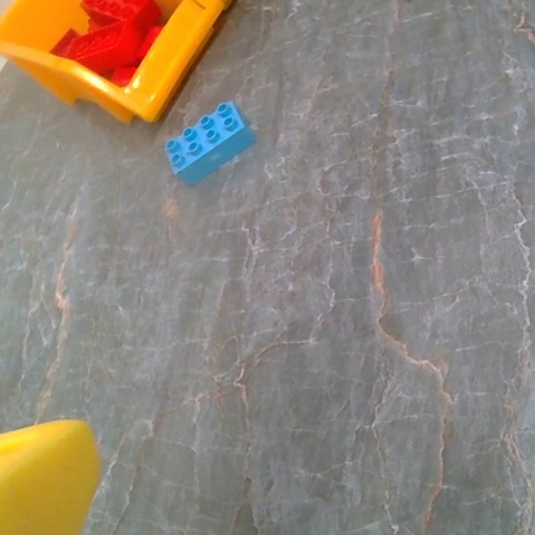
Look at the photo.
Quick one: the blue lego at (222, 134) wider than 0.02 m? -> Yep.
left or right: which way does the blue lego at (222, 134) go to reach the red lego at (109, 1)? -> Left.
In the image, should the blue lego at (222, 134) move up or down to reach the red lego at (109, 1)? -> Up.
